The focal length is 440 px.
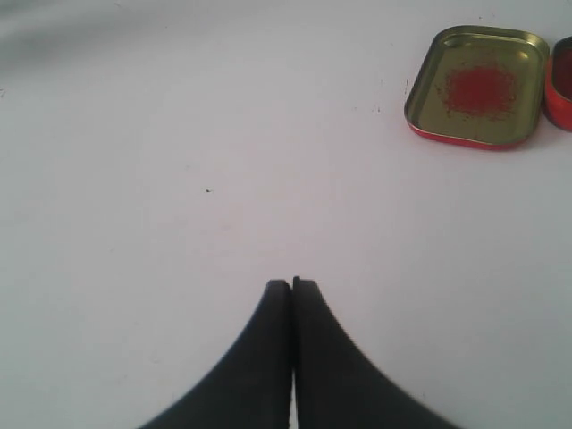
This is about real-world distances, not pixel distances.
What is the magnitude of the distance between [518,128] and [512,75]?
0.194ft

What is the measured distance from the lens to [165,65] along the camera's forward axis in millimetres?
437

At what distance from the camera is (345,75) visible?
385 mm

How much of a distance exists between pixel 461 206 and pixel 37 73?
434mm

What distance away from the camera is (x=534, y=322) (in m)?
0.227

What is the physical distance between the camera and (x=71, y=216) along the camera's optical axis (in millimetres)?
328

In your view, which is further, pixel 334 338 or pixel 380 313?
pixel 380 313

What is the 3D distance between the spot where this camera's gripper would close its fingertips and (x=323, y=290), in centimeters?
14.2

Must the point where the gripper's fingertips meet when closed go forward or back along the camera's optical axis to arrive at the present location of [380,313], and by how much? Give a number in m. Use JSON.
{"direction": "forward", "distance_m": 0.124}

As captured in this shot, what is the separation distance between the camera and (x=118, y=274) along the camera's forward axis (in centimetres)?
28.9

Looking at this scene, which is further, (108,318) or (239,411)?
(108,318)

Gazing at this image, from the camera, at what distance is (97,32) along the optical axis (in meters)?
0.501

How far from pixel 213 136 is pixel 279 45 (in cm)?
13.3

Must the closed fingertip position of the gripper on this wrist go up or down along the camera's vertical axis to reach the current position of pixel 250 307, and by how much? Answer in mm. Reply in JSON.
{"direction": "down", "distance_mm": 34}

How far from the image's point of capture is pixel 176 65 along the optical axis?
434 mm

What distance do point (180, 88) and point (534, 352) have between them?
13.37 inches

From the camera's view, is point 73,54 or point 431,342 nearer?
point 431,342

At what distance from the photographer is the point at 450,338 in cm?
22.9

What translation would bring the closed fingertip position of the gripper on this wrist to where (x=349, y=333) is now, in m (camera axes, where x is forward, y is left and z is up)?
(0.120, -0.033, -0.043)

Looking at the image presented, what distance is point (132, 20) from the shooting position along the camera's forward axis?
0.508 metres

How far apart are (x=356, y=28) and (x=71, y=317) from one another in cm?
34.8

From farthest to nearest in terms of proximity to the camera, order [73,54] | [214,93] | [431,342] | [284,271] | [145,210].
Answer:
[73,54] > [214,93] > [145,210] > [284,271] > [431,342]

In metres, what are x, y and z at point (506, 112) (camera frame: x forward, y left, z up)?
(0.320, -0.160, 0.060)

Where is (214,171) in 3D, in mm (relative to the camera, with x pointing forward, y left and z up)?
(334, 53, 18)

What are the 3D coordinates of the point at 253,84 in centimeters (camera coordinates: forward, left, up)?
(39.6, 2.8, 9.9)

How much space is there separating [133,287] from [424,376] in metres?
0.179

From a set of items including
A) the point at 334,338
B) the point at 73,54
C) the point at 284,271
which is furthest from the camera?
the point at 73,54
